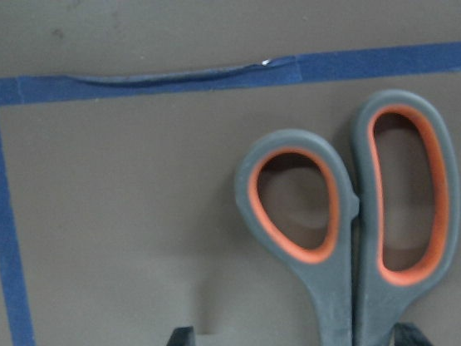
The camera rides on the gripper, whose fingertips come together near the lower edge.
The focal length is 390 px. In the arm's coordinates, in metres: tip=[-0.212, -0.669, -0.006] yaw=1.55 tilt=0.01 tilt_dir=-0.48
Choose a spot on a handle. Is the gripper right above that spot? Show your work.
Handle: pixel (390, 289)
Going straight down, the gripper lands at: (292, 340)
Error right in the picture ≈ 0.037 m
Error up in the picture ≈ 0.025 m
Picture right, in the arm's axes = (cos(yaw), sin(yaw)) = (cos(1.55), sin(1.55)) = (0.021, 1.000)
Picture up, in the arm's axes = (-sin(yaw), cos(yaw)) = (-1.000, 0.021)
Move = error right × picture right + error up × picture up = 0.037 × (0.021, 1.000) + 0.025 × (-1.000, 0.021) = (-0.024, 0.038) m
Goal = tip + move = (-0.212, -0.669) + (-0.024, 0.038) = (-0.236, -0.631) m
Length of the move = √((-0.024)² + 0.038²) = 0.045 m
Lined up (within 0.02 m)? 0.045 ≥ 0.02, so no
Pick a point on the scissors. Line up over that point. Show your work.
Scissors: pixel (359, 303)
Going straight down, the gripper lands at: (292, 340)
Error right in the picture ≈ 0.026 m
Error up in the picture ≈ 0.019 m
Picture right, in the arm's axes = (cos(yaw), sin(yaw)) = (cos(1.55), sin(1.55)) = (0.021, 1.000)
Picture up, in the arm's axes = (-sin(yaw), cos(yaw)) = (-1.000, 0.021)
Move = error right × picture right + error up × picture up = 0.026 × (0.021, 1.000) + 0.019 × (-1.000, 0.021) = (-0.018, 0.026) m
Goal = tip + move = (-0.212, -0.669) + (-0.018, 0.026) = (-0.230, -0.643) m
Length of the move = √((-0.018)² + 0.026²) = 0.032 m
Lined up to begin with (within 0.02 m)? 0.032 ≥ 0.02, so no
